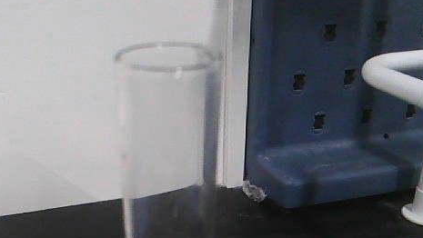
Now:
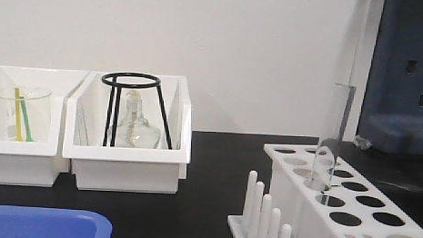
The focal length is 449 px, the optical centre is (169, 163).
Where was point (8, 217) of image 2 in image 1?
out of view
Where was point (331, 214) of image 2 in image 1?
out of view
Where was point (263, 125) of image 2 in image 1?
[122, 186]
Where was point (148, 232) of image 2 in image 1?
out of view
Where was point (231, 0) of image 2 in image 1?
[32, 19]
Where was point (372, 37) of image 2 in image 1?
[243, 50]
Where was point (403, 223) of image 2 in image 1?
out of view
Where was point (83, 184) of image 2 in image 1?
out of view
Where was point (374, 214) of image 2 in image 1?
out of view
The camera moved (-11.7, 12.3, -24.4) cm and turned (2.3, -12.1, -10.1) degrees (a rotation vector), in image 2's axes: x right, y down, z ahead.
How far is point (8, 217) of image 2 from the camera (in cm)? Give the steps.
In image 1: out of view, so can't triangulate
Estimated depth ~ 45.4 cm
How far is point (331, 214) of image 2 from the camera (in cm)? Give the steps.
In image 1: out of view, so can't triangulate
Estimated depth ~ 34.8 cm
